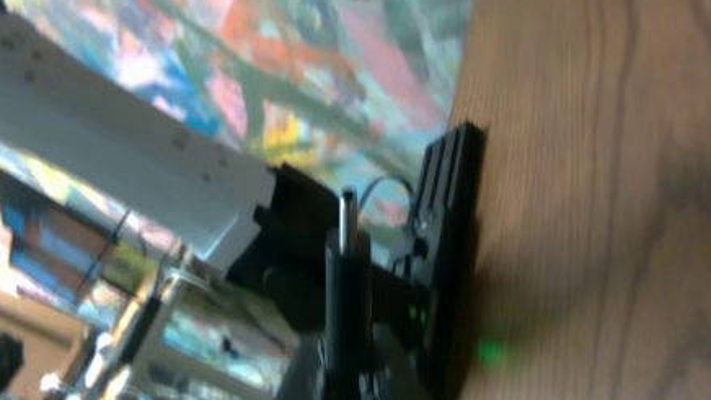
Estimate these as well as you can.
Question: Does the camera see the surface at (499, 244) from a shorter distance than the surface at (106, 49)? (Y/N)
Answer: Y.

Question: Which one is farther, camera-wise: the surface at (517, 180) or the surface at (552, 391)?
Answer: The surface at (517, 180).

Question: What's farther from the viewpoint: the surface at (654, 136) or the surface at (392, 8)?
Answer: The surface at (392, 8).

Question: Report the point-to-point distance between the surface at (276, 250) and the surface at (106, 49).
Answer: Approximately 39.3 inches.

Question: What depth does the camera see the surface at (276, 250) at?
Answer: Approximately 12.8 inches.

